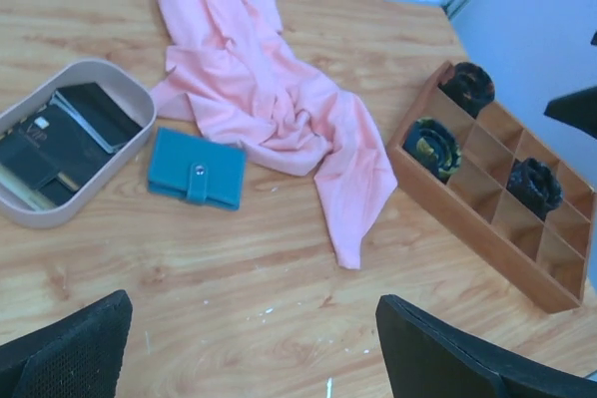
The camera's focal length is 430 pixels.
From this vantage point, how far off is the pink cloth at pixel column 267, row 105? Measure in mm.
About 535 millimetres.
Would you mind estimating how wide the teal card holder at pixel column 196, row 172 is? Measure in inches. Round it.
About 4 inches.
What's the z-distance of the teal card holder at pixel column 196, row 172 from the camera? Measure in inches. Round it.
About 19 inches.
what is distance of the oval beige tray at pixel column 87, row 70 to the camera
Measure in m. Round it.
About 0.45 metres.
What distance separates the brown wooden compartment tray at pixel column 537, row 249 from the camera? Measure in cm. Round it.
About 61 centimetres.
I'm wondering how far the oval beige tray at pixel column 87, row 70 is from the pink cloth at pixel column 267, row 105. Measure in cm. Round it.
About 21 centimetres.
